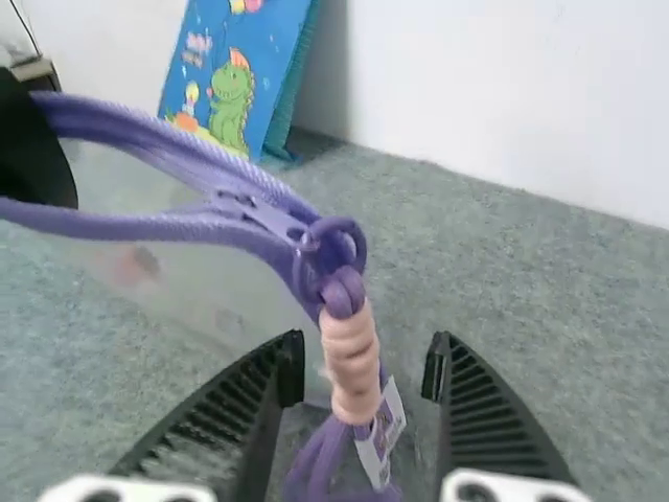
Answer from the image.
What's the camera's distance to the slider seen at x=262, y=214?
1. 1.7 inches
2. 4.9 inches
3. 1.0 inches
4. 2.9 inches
2.
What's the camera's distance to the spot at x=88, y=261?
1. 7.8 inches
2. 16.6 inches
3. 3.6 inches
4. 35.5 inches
2.
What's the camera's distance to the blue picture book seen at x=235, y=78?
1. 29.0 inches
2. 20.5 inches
2.
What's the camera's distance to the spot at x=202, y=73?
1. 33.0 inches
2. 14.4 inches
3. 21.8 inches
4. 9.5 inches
3.
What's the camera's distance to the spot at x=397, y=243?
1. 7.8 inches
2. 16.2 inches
2.
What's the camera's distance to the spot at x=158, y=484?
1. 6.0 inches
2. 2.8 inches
2.
